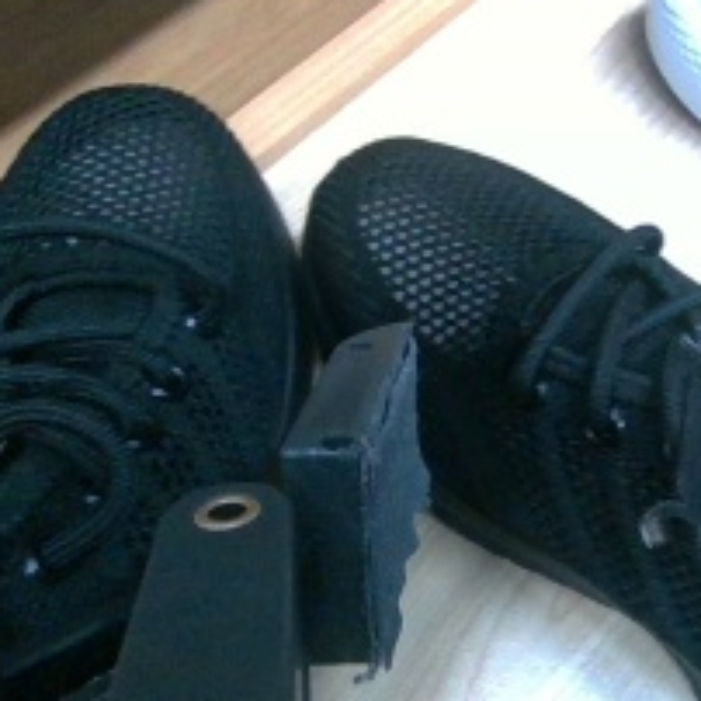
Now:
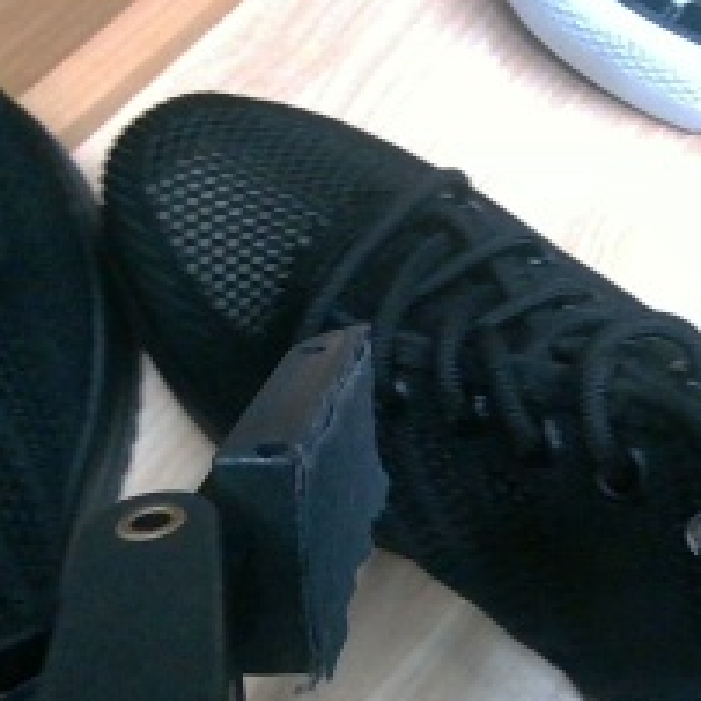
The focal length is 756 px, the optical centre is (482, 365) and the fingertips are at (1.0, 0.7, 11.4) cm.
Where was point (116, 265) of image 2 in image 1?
[316, 288]
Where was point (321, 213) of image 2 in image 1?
[523, 255]
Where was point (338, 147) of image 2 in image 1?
[532, 196]
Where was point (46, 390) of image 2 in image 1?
[263, 396]
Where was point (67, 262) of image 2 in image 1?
[275, 282]
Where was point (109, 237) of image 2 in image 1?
[312, 263]
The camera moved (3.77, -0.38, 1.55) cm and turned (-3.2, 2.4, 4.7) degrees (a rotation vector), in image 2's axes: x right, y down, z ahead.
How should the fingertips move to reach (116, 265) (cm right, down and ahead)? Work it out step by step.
Match in image 1: (316, 288)
Lens distortion: small
Corrected for the turn = (316, 288) rotated by (3.2, -2.4, -4.7) degrees = (274, 260)
Parallax in x = 274 - 116 = 158 px
Pixels from centre = 274 - 482 = -208 px
Depth = (focal length * move right - pixels from centre * move ahead) / parallax = (756 * 3.77 - (-208) * 1.55) / 158 = (2850.12 - (-322.4)) / 158 = 3172.52 / 158 = 20.1 cm
Right of the camera = (x - centre x) * depth / focal length = (116 - 482) * 20.1 / 756 = -9.7 cm
Down from the camera = (y - centre y) * depth / focal length = (265 - 365) * 20.1 / 756 = -2.7 cm
From the fingertips = (right, down, depth) - fingertips = (-9.7, -2.7, 20.1) - (1.0, 0.7, 11.4) = (-10.7, -3.4, 8.7) cm
Would closing now pinch that exact spot? no
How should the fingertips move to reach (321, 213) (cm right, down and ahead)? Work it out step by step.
Match in image 1: (523, 255)
Lens distortion: small
Corrected for the turn = (523, 255) rotated by (3.2, -2.4, -4.7) degrees = (481, 210)
Parallax in x = 481 - 321 = 160 px
Pixels from centre = 481 - 482 = -1 px
Depth = (focal length * move right - pixels from centre * move ahead) / parallax = (756 * 3.77 - (-1) * 1.55) / 160 = (2850.12 - (-1.55)) / 160 = 2851.67 / 160 = 17.8 cm
Right of the camera = (x - centre x) * depth / focal length = (321 - 482) * 17.8 / 756 = -3.8 cm
Down from the camera = (y - centre y) * depth / focal length = (213 - 365) * 17.8 / 756 = -3.6 cm
From the fingertips = (right, down, depth) - fingertips = (-3.8, -3.6, 17.8) - (1.0, 0.7, 11.4) = (-4.8, -4.3, 6.4) cm
Would closing now pinch that exact spot? no
